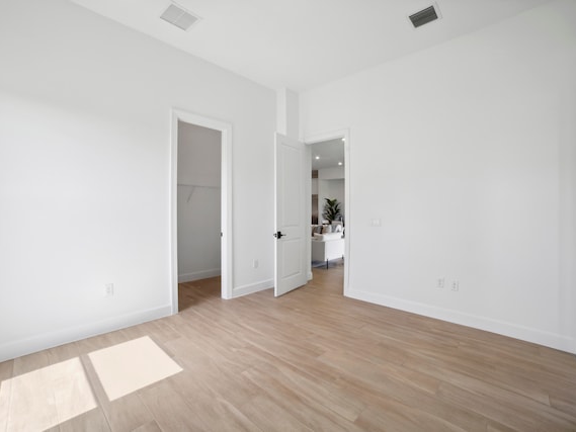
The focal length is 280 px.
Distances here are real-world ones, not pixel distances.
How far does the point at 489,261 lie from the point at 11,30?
4.91m

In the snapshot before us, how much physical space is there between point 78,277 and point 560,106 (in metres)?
4.78

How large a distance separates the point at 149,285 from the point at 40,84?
2177mm

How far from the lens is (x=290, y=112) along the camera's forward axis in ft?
15.1

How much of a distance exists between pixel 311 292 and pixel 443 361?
7.02 feet

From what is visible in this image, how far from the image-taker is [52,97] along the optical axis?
8.47 ft

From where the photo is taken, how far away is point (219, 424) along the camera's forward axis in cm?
166

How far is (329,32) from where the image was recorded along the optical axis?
310 cm

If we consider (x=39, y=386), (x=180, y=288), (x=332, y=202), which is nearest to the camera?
(x=39, y=386)

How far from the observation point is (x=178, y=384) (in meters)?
2.03

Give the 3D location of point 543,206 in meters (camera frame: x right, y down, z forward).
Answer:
(2.40, -0.09, 2.64)

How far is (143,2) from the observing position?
2676 mm

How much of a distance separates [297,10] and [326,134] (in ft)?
6.02

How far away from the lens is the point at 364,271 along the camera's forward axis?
12.9ft

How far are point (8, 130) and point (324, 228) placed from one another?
627 centimetres

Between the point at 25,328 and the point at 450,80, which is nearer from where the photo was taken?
the point at 25,328

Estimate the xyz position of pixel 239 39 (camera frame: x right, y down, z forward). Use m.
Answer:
(-0.56, -2.03, 3.25)

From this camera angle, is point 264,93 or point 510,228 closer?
point 510,228

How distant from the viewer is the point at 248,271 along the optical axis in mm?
4273

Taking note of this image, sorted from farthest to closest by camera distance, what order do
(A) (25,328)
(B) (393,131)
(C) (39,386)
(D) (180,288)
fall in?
(D) (180,288) → (B) (393,131) → (A) (25,328) → (C) (39,386)

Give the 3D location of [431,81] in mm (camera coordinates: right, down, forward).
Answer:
(1703, -1595, 3332)

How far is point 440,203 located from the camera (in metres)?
3.27

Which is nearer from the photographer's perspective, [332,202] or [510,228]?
[510,228]
